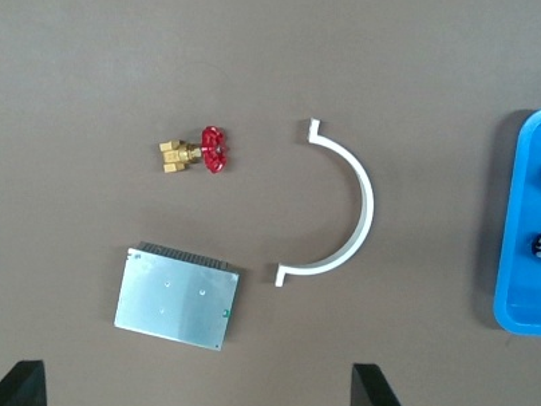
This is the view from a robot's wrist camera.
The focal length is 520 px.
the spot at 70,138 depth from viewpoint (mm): 596
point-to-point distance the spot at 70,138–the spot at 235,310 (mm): 287
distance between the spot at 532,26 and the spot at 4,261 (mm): 676
